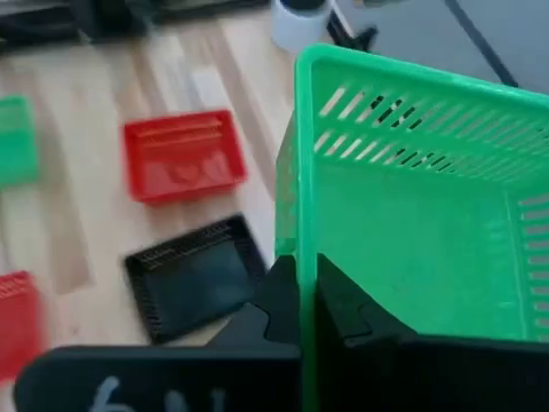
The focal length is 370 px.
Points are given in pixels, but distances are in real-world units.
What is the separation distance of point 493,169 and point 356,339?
7.51 inches

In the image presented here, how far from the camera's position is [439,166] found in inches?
8.14

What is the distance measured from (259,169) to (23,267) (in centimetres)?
35.4

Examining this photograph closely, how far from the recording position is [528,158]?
0.657 feet

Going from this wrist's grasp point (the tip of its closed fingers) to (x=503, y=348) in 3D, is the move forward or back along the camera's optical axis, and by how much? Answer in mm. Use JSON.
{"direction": "back", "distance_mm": 74}

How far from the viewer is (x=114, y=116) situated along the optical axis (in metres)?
0.578

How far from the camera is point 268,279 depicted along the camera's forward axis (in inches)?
3.36

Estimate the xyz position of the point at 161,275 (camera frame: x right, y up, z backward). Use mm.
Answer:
(-148, -91, -474)

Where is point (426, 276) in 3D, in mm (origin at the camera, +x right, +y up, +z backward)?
(79, -37, -196)

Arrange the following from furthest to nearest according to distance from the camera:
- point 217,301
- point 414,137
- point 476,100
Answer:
point 217,301 > point 414,137 > point 476,100

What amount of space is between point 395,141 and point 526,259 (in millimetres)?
113

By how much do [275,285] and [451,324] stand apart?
15.2 centimetres

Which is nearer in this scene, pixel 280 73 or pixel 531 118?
pixel 531 118

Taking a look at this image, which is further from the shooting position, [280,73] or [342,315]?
[280,73]

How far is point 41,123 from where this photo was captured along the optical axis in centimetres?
55.1

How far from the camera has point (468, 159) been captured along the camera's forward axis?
0.658ft

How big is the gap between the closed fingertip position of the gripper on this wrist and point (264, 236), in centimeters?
42.7

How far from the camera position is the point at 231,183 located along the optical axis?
0.515 metres

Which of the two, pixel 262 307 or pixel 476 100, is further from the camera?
pixel 476 100

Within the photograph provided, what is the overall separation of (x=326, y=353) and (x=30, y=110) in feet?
2.131

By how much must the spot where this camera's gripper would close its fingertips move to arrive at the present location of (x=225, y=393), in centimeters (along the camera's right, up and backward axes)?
(-0.9, 0.1, 7.5)

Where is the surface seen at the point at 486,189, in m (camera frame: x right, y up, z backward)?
(0.124, 0.010, -0.222)

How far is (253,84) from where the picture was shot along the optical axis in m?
0.650

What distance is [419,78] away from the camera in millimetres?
144

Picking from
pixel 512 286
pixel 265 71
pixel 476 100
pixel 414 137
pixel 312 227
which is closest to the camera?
pixel 312 227

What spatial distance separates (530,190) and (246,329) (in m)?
0.227

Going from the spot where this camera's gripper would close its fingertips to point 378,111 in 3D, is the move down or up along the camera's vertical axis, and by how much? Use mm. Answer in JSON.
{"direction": "up", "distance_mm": 60}
